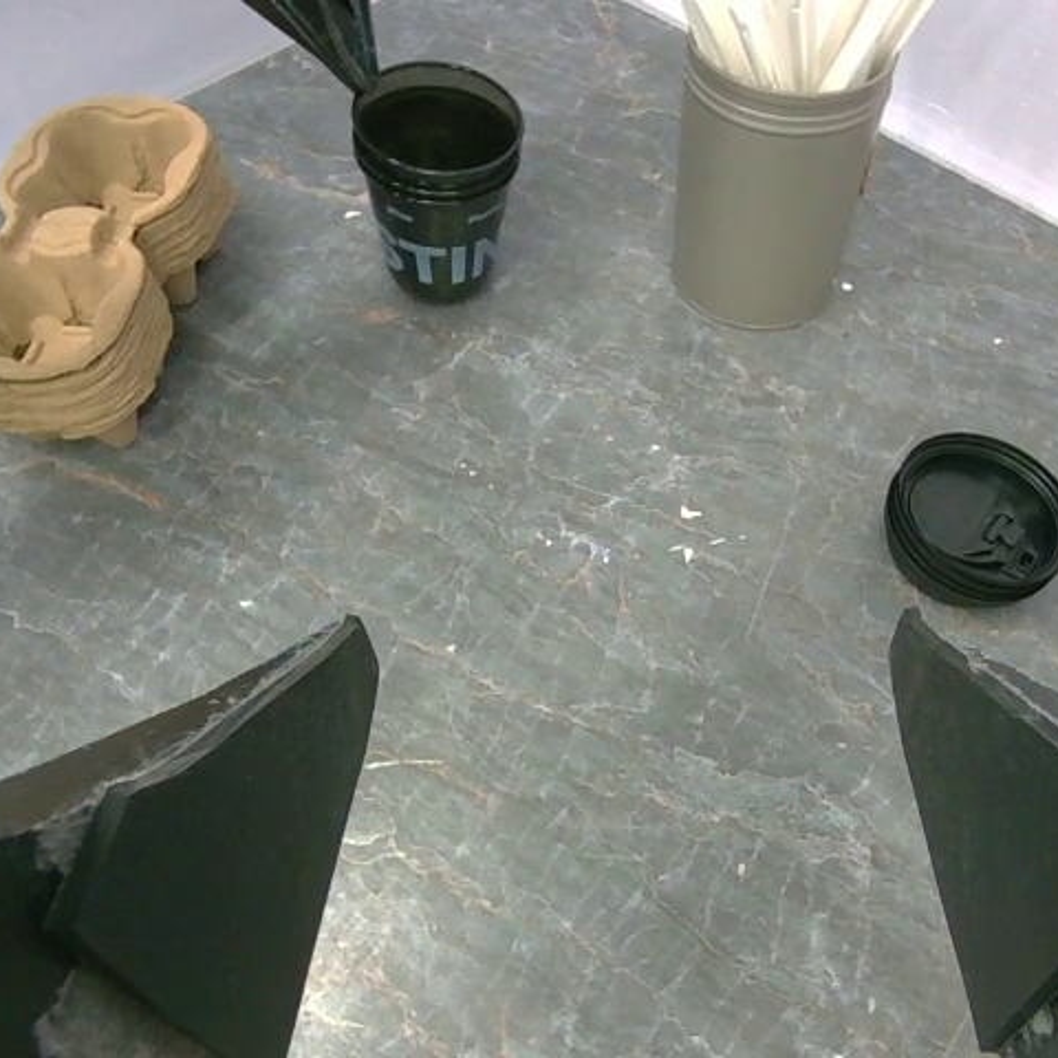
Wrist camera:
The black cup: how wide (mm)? Roughly 72 millimeters.
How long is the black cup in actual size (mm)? Roughly 128 millimeters.
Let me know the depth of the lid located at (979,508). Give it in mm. Roughly 485 millimeters.
